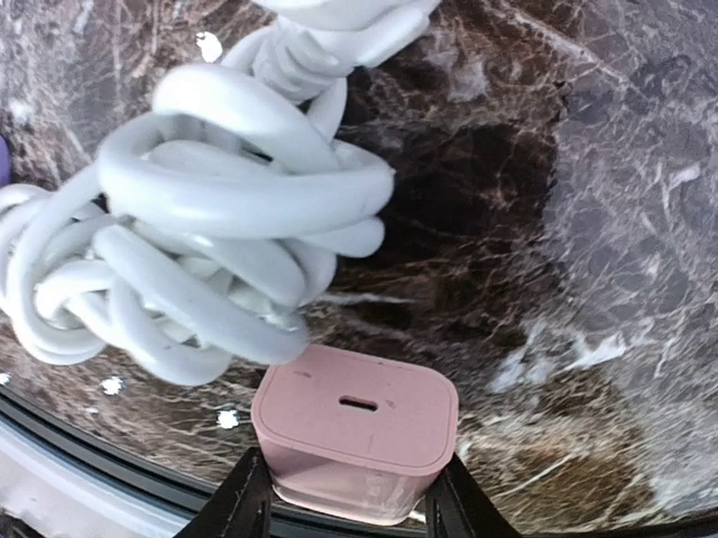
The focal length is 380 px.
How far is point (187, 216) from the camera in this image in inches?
1.91

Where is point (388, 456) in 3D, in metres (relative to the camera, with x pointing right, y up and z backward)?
(0.008, -0.036, -0.069)

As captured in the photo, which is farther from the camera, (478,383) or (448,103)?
(478,383)

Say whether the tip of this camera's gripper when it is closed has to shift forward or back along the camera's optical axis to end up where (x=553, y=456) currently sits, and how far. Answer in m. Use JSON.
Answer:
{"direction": "forward", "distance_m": 0.021}

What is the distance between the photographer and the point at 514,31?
6.6 cm

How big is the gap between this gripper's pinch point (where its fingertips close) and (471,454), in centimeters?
5.1

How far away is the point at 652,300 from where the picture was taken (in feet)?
0.277

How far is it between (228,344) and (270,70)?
4.9cm

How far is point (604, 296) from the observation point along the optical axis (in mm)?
87

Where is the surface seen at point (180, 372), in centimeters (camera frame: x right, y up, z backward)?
(-3.0, -1.8, -6.3)

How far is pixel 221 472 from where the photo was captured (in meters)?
0.151

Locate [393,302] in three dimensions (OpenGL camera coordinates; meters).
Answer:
(0.012, -0.008, -0.099)

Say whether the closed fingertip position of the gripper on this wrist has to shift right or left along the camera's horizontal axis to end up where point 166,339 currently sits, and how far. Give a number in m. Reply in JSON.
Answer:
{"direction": "left", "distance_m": 0.032}

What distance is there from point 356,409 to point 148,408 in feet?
0.368

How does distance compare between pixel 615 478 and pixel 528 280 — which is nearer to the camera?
pixel 528 280

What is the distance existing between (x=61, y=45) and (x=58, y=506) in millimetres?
413

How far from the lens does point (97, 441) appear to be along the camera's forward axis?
0.557ft

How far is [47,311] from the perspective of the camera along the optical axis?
2.90 inches

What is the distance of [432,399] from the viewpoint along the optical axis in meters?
0.078

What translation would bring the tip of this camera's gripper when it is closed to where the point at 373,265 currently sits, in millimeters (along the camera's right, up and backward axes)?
(6, 53, -1)

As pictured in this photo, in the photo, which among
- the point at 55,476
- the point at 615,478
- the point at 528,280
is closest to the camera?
the point at 528,280

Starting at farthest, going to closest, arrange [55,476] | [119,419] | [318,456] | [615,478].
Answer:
1. [55,476]
2. [119,419]
3. [615,478]
4. [318,456]

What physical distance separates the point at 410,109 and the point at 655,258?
0.247 ft

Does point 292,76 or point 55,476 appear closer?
point 292,76

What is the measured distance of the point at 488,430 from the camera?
113 mm

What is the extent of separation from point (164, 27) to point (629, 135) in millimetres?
117

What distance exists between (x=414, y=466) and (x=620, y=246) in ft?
0.238
